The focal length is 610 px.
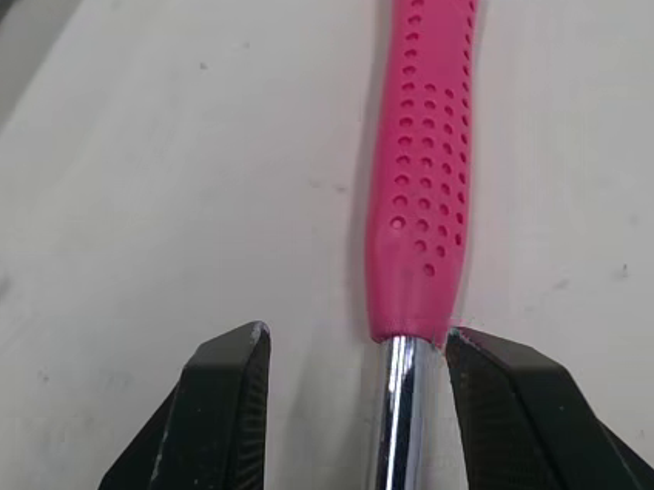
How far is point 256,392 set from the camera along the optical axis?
0.274 feet

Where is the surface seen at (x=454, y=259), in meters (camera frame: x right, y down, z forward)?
(0.026, 0.003, 0.123)

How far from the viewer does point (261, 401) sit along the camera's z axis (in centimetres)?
8.8

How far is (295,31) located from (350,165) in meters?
0.039

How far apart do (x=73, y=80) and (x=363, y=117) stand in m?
0.068

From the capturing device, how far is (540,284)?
13.4cm

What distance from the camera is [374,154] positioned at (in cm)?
13.6

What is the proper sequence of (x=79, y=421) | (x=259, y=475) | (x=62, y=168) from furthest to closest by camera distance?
(x=62, y=168) > (x=79, y=421) > (x=259, y=475)

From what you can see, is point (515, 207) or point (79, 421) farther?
point (515, 207)

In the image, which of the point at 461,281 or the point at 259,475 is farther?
the point at 461,281

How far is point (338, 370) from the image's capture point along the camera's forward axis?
0.398ft

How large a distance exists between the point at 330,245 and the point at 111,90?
0.206 ft

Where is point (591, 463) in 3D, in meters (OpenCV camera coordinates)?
(0.028, 0.023, 0.062)

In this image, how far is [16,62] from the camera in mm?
141

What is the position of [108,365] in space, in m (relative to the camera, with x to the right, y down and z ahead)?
(-0.043, 0.024, 0.117)

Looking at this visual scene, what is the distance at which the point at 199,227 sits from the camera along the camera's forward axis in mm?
131

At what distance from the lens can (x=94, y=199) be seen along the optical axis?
13.0 centimetres

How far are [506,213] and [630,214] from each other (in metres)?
0.030

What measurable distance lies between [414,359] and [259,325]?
0.112 ft

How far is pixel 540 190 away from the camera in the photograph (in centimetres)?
14.3

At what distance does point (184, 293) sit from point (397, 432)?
5.1 cm

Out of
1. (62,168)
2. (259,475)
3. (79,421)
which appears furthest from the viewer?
(62,168)
